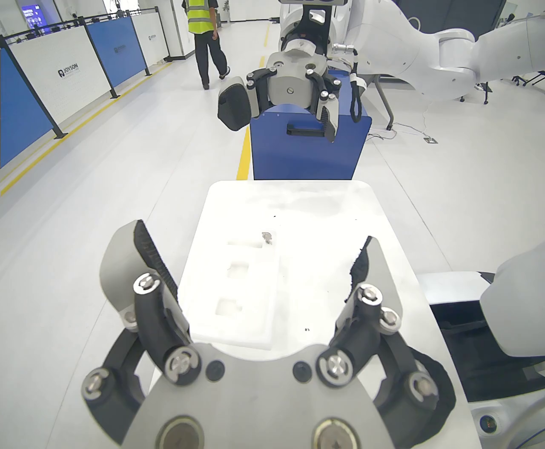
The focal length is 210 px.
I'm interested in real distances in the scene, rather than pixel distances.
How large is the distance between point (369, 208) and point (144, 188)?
1763 mm

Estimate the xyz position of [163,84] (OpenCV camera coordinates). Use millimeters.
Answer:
(-1854, -2740, 3737)

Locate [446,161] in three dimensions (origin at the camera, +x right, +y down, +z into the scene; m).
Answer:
(1.800, -0.651, 1.879)

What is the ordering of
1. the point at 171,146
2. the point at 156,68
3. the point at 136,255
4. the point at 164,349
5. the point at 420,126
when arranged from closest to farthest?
1. the point at 164,349
2. the point at 136,255
3. the point at 171,146
4. the point at 420,126
5. the point at 156,68

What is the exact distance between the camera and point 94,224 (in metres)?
1.485

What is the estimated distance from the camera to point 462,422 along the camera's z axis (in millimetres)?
305

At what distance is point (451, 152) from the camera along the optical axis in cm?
199.2

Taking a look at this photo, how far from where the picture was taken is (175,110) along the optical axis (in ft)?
9.361

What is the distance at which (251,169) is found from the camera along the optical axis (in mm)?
1863

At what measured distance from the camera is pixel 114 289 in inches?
3.08

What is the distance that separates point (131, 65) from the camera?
374.8 centimetres

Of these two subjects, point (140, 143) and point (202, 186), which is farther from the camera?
point (140, 143)

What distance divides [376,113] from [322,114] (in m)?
3.110

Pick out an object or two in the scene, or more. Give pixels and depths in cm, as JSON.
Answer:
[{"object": "blue cabinet", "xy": [306, 149], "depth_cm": 74.0}]

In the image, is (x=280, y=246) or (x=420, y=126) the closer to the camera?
(x=280, y=246)

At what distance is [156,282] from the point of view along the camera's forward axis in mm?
79

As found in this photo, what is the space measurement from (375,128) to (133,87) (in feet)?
14.386

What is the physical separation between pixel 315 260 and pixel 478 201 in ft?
6.259
